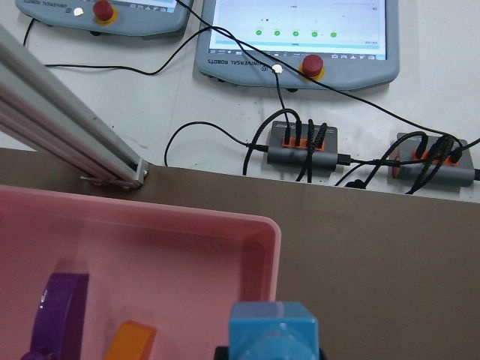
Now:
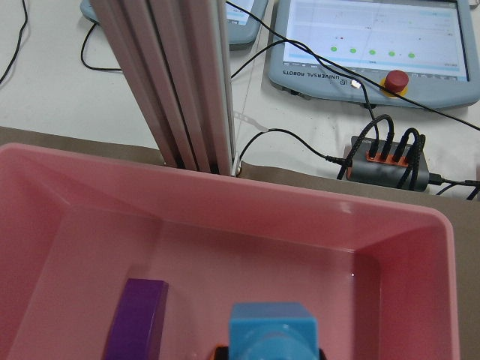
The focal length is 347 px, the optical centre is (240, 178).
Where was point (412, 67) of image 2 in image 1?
[333, 47]
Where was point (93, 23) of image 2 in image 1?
[31, 18]
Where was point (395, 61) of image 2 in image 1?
[317, 41]
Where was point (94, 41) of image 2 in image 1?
[34, 36]
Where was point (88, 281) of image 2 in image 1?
[25, 275]
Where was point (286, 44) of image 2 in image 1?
[212, 31]
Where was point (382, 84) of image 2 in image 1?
[300, 69]
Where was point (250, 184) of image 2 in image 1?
[122, 203]
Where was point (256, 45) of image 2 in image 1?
[189, 29]
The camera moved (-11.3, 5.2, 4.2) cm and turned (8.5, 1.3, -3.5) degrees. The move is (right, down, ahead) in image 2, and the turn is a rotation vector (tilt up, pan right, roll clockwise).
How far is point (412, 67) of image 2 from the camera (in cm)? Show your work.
In image 1: (333, 47)
Lens distortion: small
Without the rotation = (333, 47) rotated by (-8.5, -1.3, 3.5) degrees = (327, 109)
Parallax in x = 327 - 412 = -85 px
Pixels from centre = 327 - 240 = 87 px
Depth = (focal length * move right - pixels from centre * move ahead) / parallax = (347 * (-11.3) - 87 * 4.2) / (-85) = (-3921.1 - 365.4) / (-85) = -4286.5 / (-85) = 50.4 cm
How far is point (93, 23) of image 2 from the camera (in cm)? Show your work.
In image 1: (31, 18)
Lens distortion: small
Without the rotation = (31, 18) rotated by (-8.5, -1.3, 3.5) degrees = (41, 63)
Parallax in x = 41 - 93 = -52 px
Pixels from centre = 41 - 240 = -199 px
Depth = (focal length * move right - pixels from centre * move ahead) / parallax = (347 * (-11.3) - (-199) * 4.2) / (-52) = (-3921.1 - (-835.8)) / (-52) = -3085.3 / (-52) = 59.3 cm
